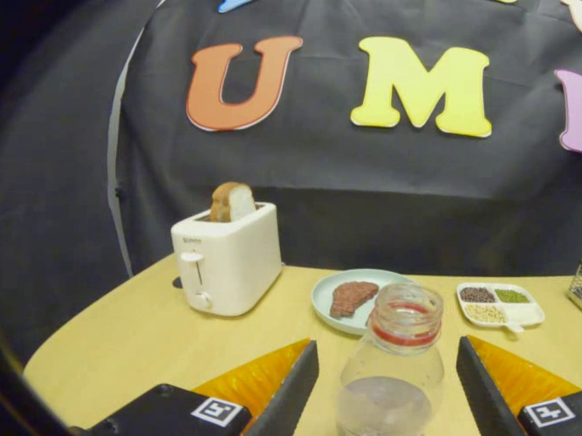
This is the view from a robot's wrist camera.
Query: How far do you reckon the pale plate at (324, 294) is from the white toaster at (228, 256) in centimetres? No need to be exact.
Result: 19cm
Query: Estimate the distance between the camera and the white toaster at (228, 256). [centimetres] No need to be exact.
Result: 41cm
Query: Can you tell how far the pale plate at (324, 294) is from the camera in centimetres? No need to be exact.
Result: 49cm
